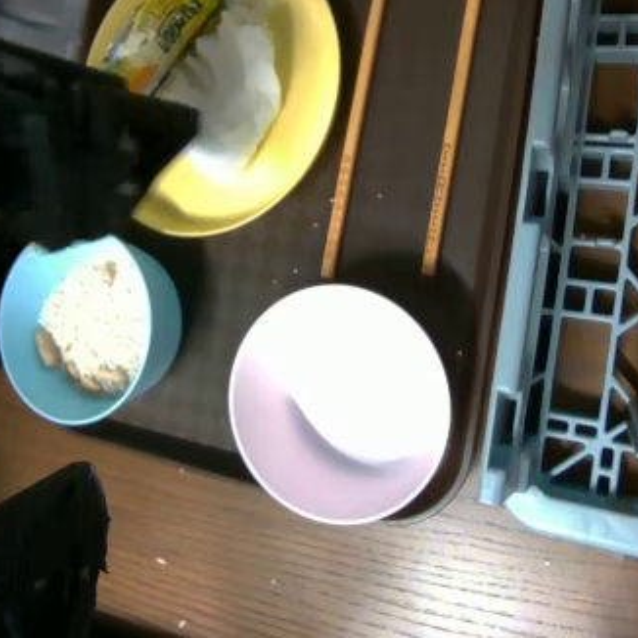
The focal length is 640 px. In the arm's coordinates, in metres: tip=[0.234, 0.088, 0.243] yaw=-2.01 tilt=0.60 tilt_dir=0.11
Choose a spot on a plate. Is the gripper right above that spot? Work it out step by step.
Plate: at (267, 149)
Spot straight below the gripper: (515, 404)
Gap right in the picture ~ -0.159 m
Gap up in the picture ~ 0.138 m
Picture right, in the arm's axes = (cos(yaw), sin(yaw)) = (cos(-2.01), sin(-2.01)) = (-0.425, -0.905)
Picture up, in the arm's axes = (-sin(yaw), cos(yaw)) = (0.905, -0.425)
Move = gap right * picture right + gap up * picture up = -0.159 * (-0.425, -0.905) + 0.138 * (0.905, -0.425) = (0.192, 0.085) m
Goal = tip + move = (0.234, 0.088) + (0.192, 0.085) = (0.426, 0.173) m
Length of the move = sqrt(0.192**2 + 0.085**2) = 0.210 m
Lined up (within 0.02 m)? 0.210 >= 0.02, so no
